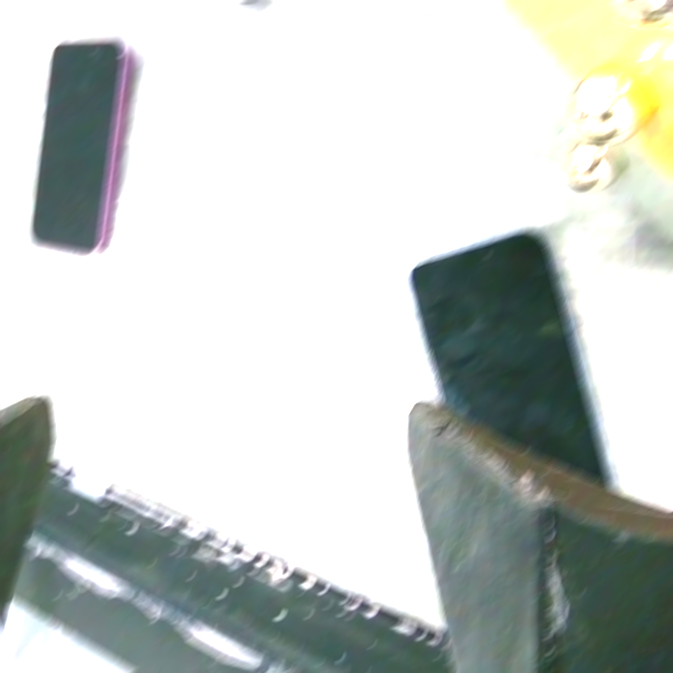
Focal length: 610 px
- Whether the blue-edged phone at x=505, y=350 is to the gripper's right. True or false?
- True.
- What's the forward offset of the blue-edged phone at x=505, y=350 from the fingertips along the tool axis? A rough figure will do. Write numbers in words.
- Eleven centimetres.
